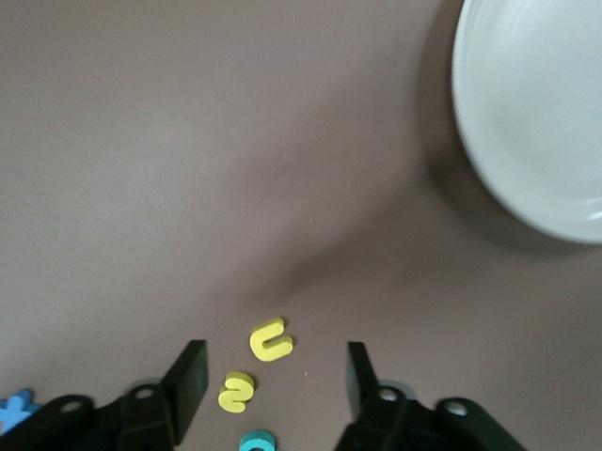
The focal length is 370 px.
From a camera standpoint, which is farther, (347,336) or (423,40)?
(347,336)

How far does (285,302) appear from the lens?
232mm

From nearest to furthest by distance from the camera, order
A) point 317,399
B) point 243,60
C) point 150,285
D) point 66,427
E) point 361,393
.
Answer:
point 66,427
point 361,393
point 243,60
point 150,285
point 317,399

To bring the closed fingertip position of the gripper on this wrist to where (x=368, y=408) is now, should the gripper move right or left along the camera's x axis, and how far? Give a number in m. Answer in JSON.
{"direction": "right", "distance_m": 0.030}

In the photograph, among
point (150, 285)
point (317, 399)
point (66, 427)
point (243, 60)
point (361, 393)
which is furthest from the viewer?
point (317, 399)

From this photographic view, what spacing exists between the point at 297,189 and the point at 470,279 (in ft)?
0.418

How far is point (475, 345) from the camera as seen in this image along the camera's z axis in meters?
0.246

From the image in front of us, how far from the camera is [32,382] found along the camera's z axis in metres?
0.233

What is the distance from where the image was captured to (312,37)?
0.667 ft

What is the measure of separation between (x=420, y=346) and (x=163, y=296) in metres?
0.172

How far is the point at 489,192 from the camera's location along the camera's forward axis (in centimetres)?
22.6

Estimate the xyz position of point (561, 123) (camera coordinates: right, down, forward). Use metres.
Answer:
(0.154, -0.062, 0.215)

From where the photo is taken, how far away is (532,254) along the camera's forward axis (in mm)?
236

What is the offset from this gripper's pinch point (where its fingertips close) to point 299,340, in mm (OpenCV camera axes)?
(8, 15, 74)

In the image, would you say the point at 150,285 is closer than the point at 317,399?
Yes

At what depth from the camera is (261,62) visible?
0.204 meters

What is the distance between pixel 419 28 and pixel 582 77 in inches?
3.99

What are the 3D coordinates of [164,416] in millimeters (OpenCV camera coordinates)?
(-38, 52, 98)

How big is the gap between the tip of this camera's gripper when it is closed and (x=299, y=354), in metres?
0.081

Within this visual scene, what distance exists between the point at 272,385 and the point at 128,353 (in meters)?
0.096

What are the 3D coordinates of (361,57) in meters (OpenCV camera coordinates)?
(0.033, -0.097, 0.206)

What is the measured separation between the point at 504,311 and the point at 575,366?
0.071 metres

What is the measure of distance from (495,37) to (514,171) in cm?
7.7

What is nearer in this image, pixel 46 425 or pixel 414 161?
pixel 46 425

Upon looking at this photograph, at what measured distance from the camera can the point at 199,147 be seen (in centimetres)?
21.1

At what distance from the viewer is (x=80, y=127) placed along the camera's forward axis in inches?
8.08

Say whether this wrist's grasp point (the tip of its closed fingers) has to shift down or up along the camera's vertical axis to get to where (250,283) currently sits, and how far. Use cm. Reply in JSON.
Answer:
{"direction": "up", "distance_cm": 2.4}
